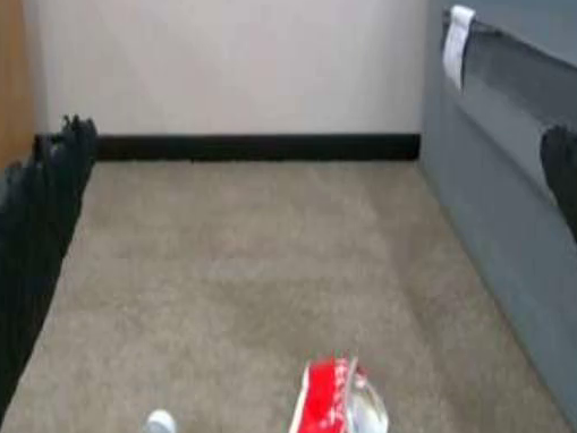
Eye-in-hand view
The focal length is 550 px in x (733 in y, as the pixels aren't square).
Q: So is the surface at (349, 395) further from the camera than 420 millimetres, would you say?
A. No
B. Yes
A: B
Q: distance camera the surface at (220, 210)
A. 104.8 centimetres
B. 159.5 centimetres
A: A
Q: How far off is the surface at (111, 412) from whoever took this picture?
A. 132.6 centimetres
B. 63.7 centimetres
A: B
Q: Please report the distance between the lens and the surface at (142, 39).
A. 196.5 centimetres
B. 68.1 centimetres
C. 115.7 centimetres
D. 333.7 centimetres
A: C
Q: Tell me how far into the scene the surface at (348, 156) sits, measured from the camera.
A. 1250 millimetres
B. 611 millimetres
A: A
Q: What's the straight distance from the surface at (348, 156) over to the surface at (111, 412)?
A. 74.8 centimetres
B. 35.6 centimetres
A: A
